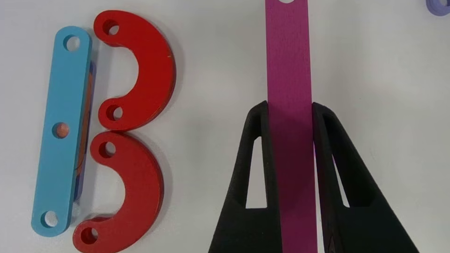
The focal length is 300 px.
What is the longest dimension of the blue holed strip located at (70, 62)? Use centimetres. 11.9 centimetres
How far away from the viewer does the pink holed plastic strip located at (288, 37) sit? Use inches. 4.8 inches
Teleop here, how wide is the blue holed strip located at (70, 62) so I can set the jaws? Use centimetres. 2.2 centimetres
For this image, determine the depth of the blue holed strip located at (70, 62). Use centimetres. 17.0 centimetres
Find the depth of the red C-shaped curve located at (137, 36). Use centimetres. 17.6 centimetres
